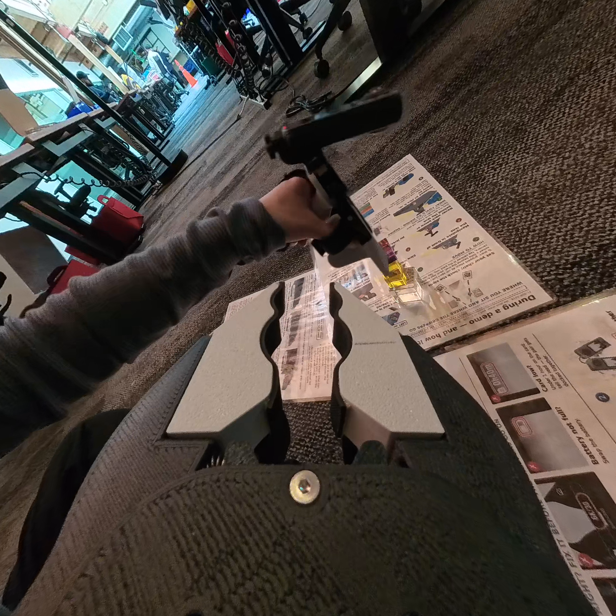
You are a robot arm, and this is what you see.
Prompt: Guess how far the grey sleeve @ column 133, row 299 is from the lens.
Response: roughly 11.7in

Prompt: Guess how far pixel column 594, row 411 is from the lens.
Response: roughly 9.6in

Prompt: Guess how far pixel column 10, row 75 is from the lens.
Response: roughly 168.9in

